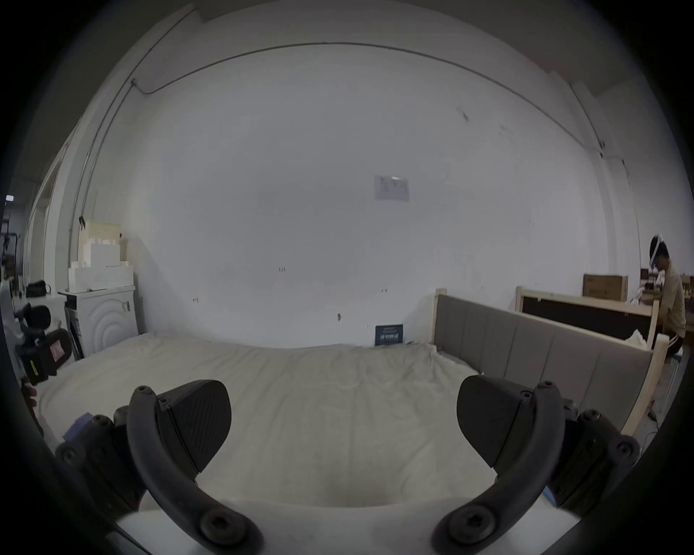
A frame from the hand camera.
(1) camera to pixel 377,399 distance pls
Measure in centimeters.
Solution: 63 centimeters
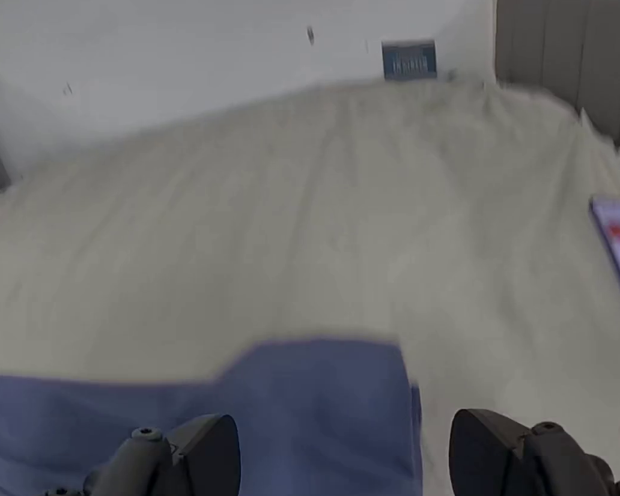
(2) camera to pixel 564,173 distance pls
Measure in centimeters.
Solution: 38 centimeters
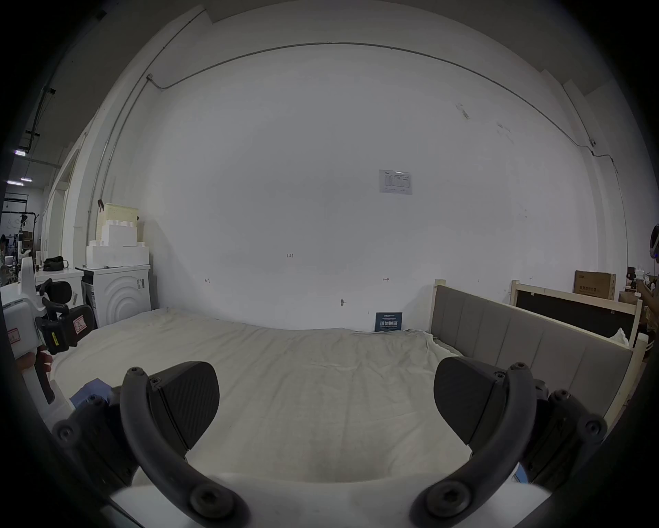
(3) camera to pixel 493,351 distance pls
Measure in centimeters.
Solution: 49 centimeters
